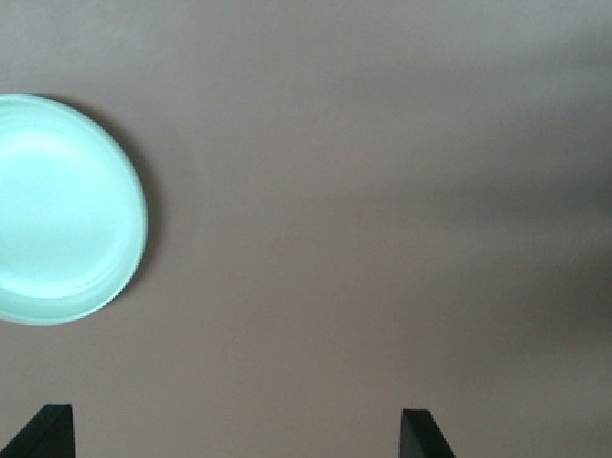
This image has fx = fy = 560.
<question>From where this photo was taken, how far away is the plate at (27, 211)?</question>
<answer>Looks like 47.0cm.</answer>
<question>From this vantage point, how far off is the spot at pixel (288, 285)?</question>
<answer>Close to 50.5cm.</answer>
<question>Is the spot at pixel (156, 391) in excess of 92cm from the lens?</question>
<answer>No.</answer>
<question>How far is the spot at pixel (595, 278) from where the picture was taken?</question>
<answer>The camera is 51.6cm from the spot at pixel (595, 278).</answer>
